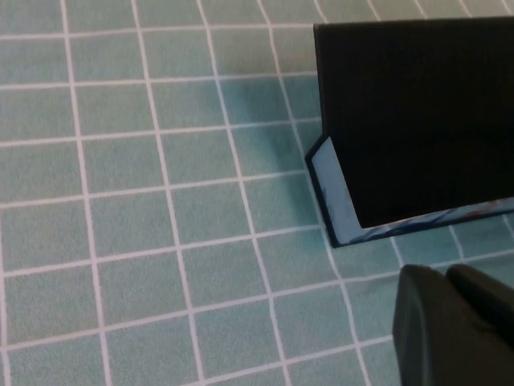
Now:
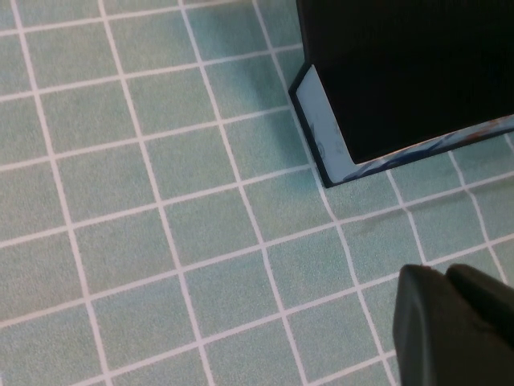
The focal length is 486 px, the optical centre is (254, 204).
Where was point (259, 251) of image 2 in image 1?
[266, 300]
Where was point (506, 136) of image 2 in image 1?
[504, 216]
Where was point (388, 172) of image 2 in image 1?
[392, 239]
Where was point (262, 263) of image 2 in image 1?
[268, 312]
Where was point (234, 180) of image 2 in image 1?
[248, 232]
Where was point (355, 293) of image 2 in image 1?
[354, 349]
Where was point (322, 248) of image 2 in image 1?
[326, 304]
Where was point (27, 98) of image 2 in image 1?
[70, 142]
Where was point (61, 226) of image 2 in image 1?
[86, 259]
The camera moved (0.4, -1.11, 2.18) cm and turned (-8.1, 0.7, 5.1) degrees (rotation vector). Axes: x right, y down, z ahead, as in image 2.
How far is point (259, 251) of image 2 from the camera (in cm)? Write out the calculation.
Match in image 1: (266, 300)
Lens distortion: small
Without the rotation = (266, 300) rotated by (8.1, -0.7, -5.1) degrees = (265, 229)
Shift in y = 229 − 251 = -22 px
Pixels from centre = 229 − 204 = 25 px
Depth = (focal length × move down − pixels from centre × move ahead) / shift = (486 × (-1.11) − 25 × 2.18) / (-22) = (-539.46 − 54.5) / (-22) = -593.96 / (-22) = 27.0 cm
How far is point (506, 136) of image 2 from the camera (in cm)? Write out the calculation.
Match in image 1: (504, 216)
Lens distortion: small
Without the rotation = (504, 216) rotated by (8.1, -0.7, -5.1) degrees = (496, 125)
Shift in y = 125 − 136 = -11 px
Pixels from centre = 125 − 204 = -79 px
Depth = (focal length × move down − pixels from centre × move ahead) / shift = (486 × (-1.11) − (-79) × 2.18) / (-11) = (-539.46 − (-172.22)) / (-11) = -367.24 / (-11) = 33.4 cm
